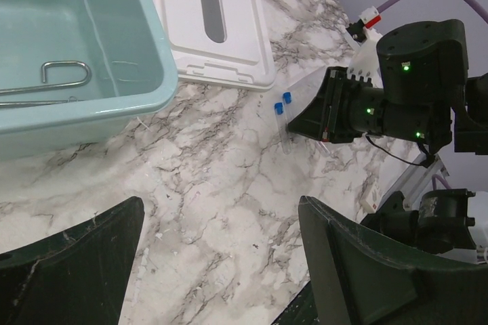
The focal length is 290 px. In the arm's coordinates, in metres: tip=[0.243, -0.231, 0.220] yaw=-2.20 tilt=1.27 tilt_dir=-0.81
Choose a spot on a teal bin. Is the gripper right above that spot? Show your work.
Teal bin: pixel (25, 33)
Where the gripper would land: (131, 239)
Gap right in the image ≈ -0.137 m
Gap up in the image ≈ 0.206 m
Image right, in the arm's axes = (cos(yaw), sin(yaw)) = (cos(-2.20), sin(-2.20)) = (-0.589, -0.808)
Image up, in the arm's axes = (-sin(yaw), cos(yaw)) = (0.808, -0.589)
Move = gap right · image right + gap up · image up = -0.137 · (-0.589, -0.808) + 0.206 · (0.808, -0.589) = (0.247, -0.011) m
Target = tip + move = (0.243, -0.231) + (0.247, -0.011) = (0.490, -0.242) m
Distance to move = √(0.247² + (-0.011)²) = 0.247 m
Lined up (within 0.02 m)? 0.247 ≥ 0.02, so no
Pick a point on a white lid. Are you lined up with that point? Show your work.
White lid: pixel (228, 61)
Where the gripper would land: (131, 239)
Gap right in the image ≈ 0.106 m
Gap up in the image ≈ 0.263 m
Image right, in the arm's axes = (cos(yaw), sin(yaw)) = (cos(-2.20), sin(-2.20)) = (-0.589, -0.808)
Image up, in the arm's axes = (-sin(yaw), cos(yaw)) = (0.808, -0.589)
Move = gap right · image right + gap up · image up = 0.106 · (-0.589, -0.808) + 0.263 · (0.808, -0.589) = (0.150, -0.241) m
Target = tip + move = (0.243, -0.231) + (0.150, -0.241) = (0.393, -0.472) m
Distance to move = √(0.150² + (-0.241)²) = 0.284 m
Lined up (within 0.02 m)? 0.284 ≥ 0.02, so no
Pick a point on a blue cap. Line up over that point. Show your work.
Blue cap: pixel (287, 96)
Where the gripper would land: (131, 239)
Gap right in the image ≈ 0.216 m
Gap up in the image ≈ 0.238 m
Image right, in the arm's axes = (cos(yaw), sin(yaw)) = (cos(-2.20), sin(-2.20)) = (-0.589, -0.808)
Image up, in the arm's axes = (-sin(yaw), cos(yaw)) = (0.808, -0.589)
Move = gap right · image right + gap up · image up = 0.216 · (-0.589, -0.808) + 0.238 · (0.808, -0.589) = (0.065, -0.315) m
Target = tip + move = (0.243, -0.231) + (0.065, -0.315) = (0.308, -0.546) m
Distance to move = √(0.065² + (-0.315)²) = 0.322 m
Lined up already (within 0.02 m)? 0.322 ≥ 0.02, so no
